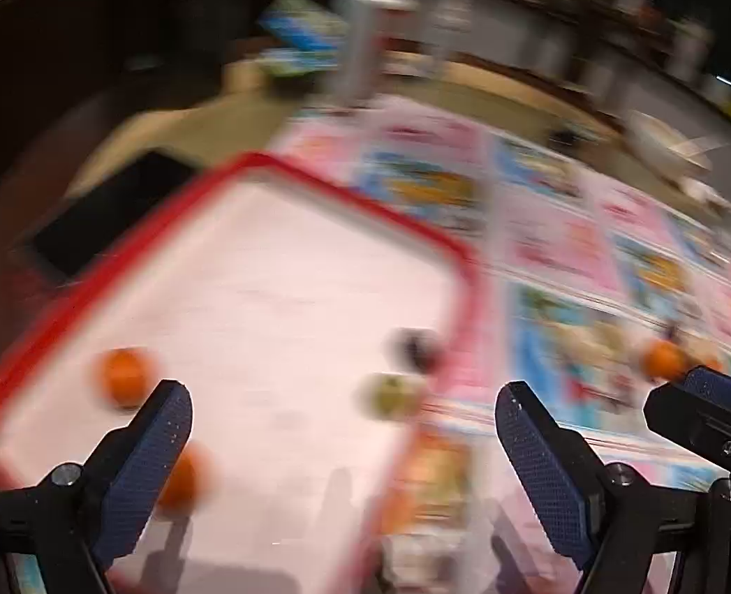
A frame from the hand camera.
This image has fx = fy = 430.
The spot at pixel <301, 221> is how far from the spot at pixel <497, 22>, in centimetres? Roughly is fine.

142 centimetres

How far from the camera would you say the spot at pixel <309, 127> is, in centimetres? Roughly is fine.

44 centimetres

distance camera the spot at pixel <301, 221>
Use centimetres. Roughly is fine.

33 centimetres

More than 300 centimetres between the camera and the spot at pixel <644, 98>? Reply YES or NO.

NO

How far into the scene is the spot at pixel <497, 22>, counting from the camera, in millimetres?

1269 millimetres

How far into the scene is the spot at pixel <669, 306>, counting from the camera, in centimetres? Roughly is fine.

39 centimetres

